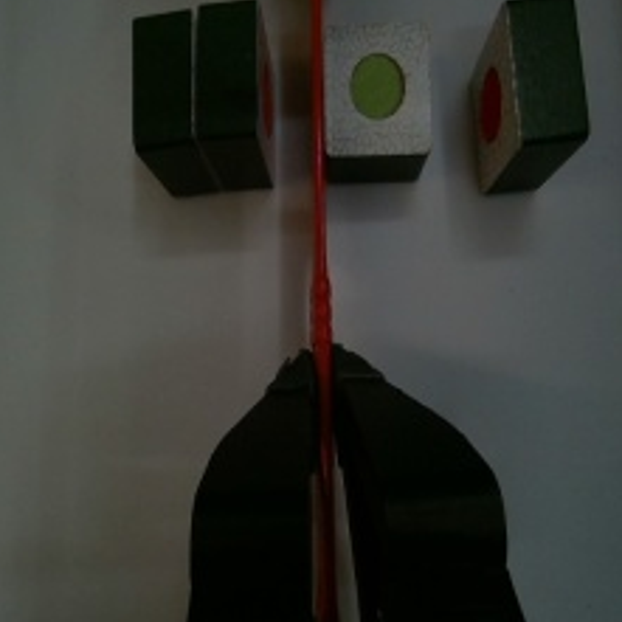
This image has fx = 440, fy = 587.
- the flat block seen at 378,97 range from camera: 0.148 m.
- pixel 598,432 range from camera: 0.158 m.
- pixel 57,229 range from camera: 0.179 m.
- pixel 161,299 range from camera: 0.173 m.
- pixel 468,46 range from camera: 0.176 m.
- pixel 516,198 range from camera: 0.168 m.
